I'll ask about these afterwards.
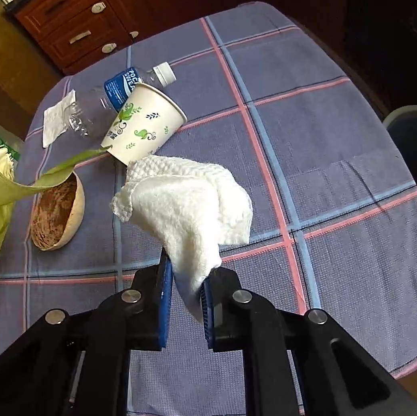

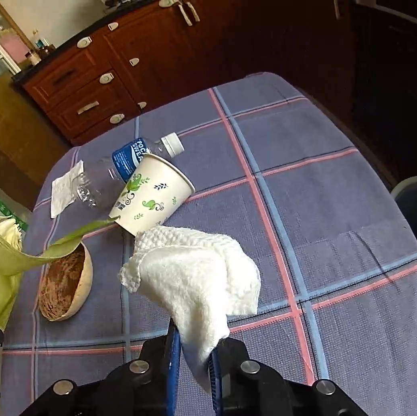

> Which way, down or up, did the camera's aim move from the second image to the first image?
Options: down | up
down
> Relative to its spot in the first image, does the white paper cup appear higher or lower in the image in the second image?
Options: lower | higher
lower
